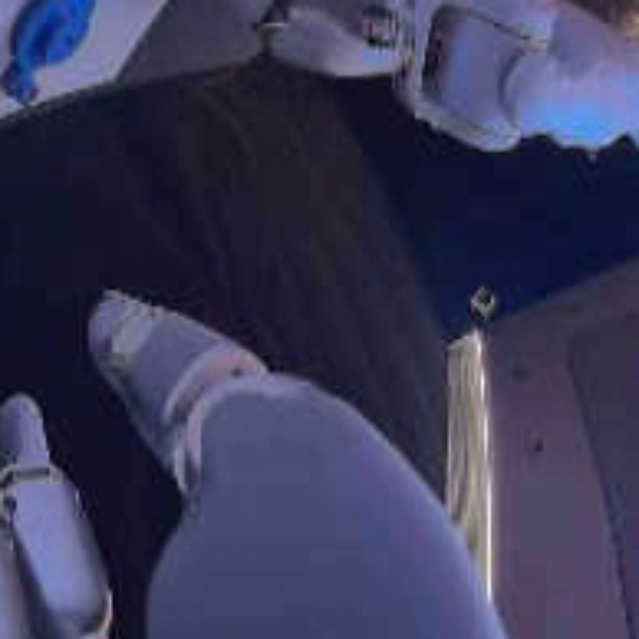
- direct distance the spot at (446,255)–the spot at (199,41) (m): 2.38
- depth at the spot at (51,103) (m): 0.33
- the spot at (446,255) camera range (m): 2.73
- more distant: the spot at (199,41) or the spot at (485,275): spot at (485,275)
- the spot at (21,8)-the spot at (446,202) closer to camera: spot at (21,8)
- distance between the spot at (51,103) and the spot at (446,321) (m): 2.61
- depth of the spot at (446,321) (m): 2.75
